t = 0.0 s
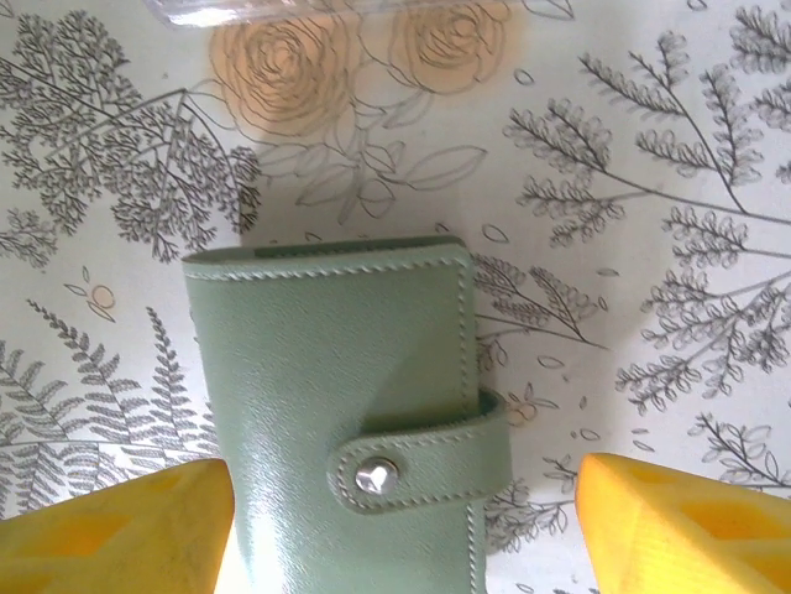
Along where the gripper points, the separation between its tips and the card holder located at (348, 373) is 25 mm.
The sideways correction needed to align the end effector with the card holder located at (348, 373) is 13 mm left.
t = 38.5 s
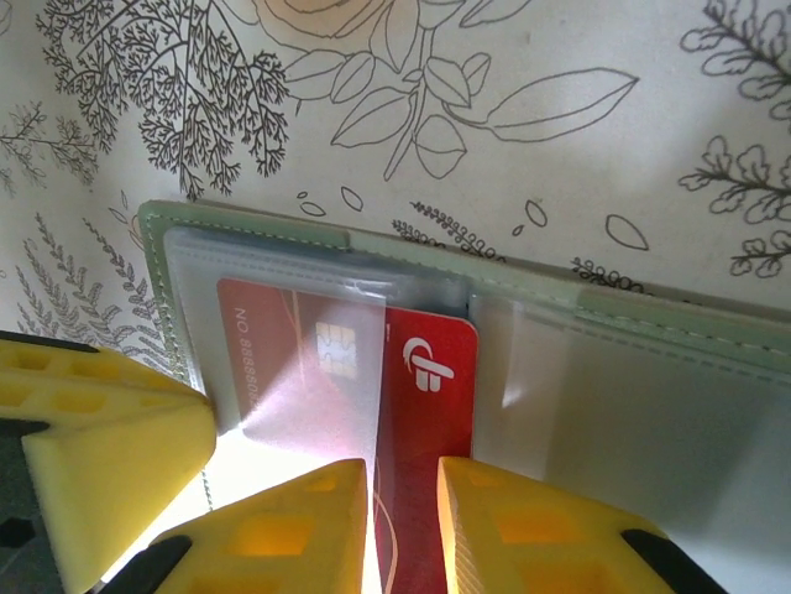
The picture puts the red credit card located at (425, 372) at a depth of 86 mm.
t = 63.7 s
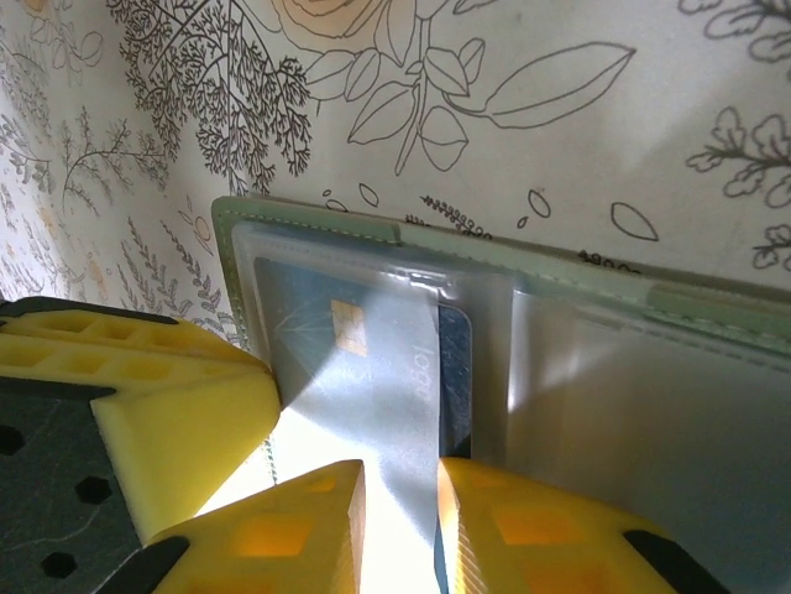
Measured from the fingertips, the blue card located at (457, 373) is 25 mm away.
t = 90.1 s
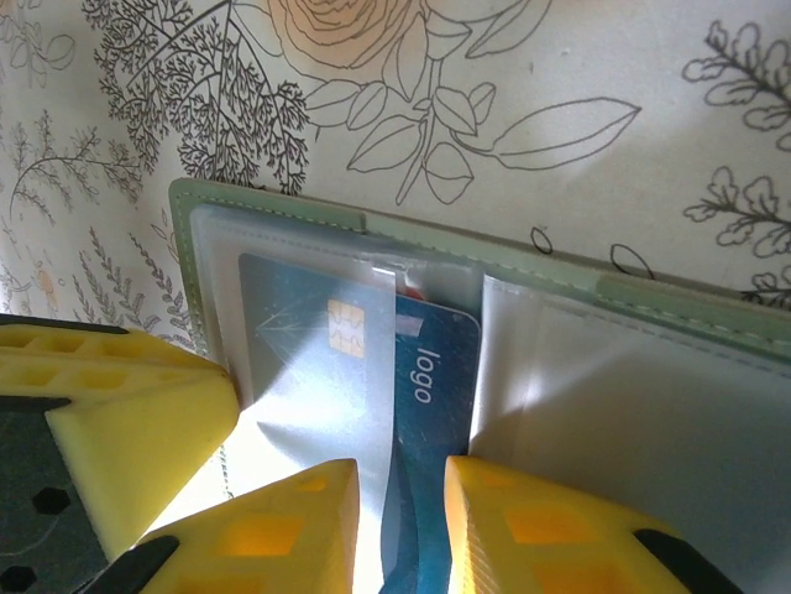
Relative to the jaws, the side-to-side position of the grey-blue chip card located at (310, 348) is 21 mm left.
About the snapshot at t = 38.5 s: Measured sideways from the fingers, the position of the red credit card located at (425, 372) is 4 mm right.
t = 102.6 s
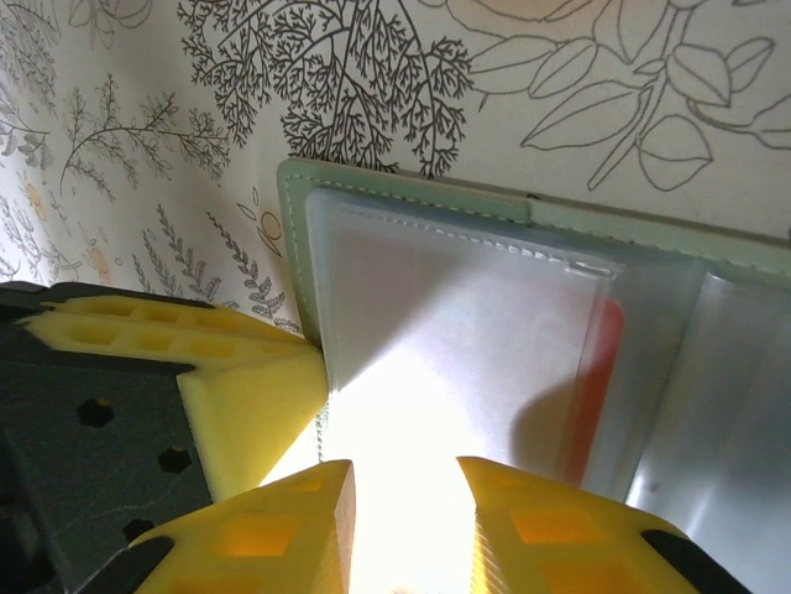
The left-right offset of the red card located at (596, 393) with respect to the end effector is 31 mm right.
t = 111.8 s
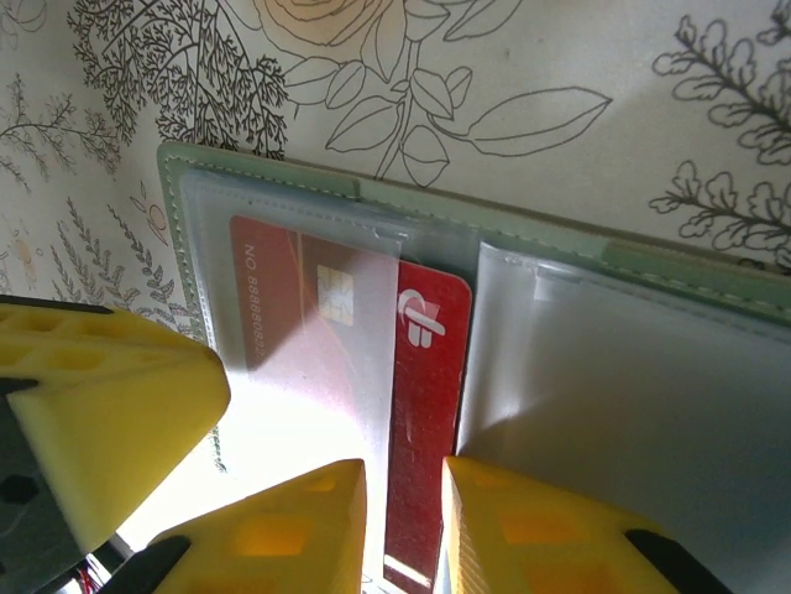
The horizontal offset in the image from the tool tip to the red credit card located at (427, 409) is 4 mm right.
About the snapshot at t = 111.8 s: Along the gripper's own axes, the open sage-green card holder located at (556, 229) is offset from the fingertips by 22 mm right, 51 mm up and 2 mm back.
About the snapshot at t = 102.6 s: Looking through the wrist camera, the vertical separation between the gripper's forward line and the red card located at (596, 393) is 23 mm up.
